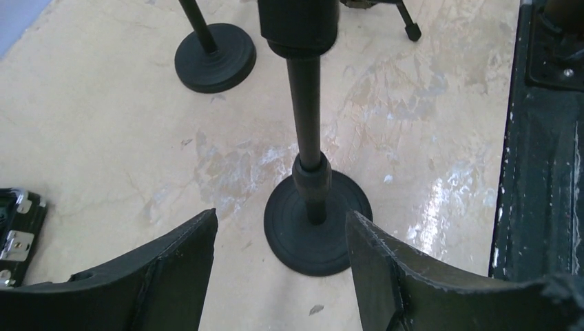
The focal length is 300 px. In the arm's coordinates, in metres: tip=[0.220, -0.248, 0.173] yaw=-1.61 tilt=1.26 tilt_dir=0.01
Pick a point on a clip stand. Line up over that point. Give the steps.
Clip stand: at (215, 52)
Spot straight below the gripper: (309, 256)
Gap right in the image ≈ -0.117 m
Gap up in the image ≈ 0.256 m
Image right, in the arm's axes = (cos(yaw), sin(yaw)) = (cos(-1.61), sin(-1.61)) = (-0.039, -0.999)
Image up, in the arm's axes = (-sin(yaw), cos(yaw)) = (0.999, -0.039)
Move = gap right × image right + gap up × image up = -0.117 × (-0.039, -0.999) + 0.256 × (0.999, -0.039) = (0.260, 0.107) m
New position = tip + move = (0.220, -0.248) + (0.260, 0.107) = (0.480, -0.141) m
Length of the move = √(0.260² + 0.107²) = 0.281 m
Lined up to begin with (within 0.02 m)? 0.281 ≥ 0.02, so no
